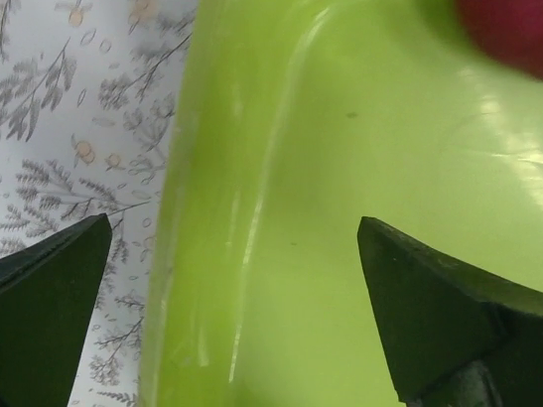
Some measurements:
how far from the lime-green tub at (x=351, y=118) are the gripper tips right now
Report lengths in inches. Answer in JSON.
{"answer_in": 3.7}
